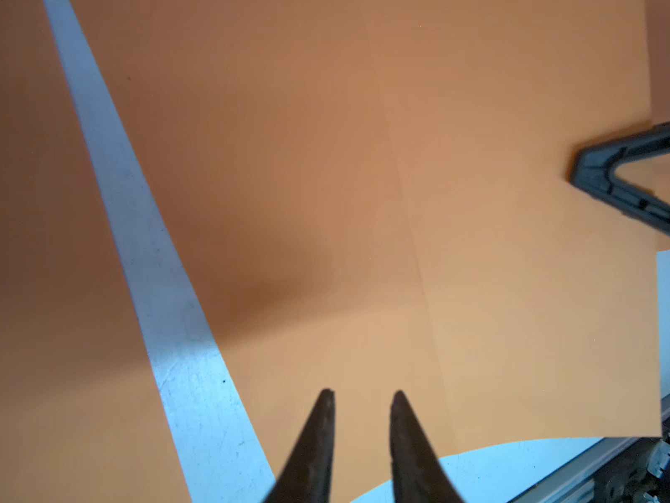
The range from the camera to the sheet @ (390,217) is 13.6cm.
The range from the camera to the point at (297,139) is 12.3cm.
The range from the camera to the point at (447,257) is 14.5cm.
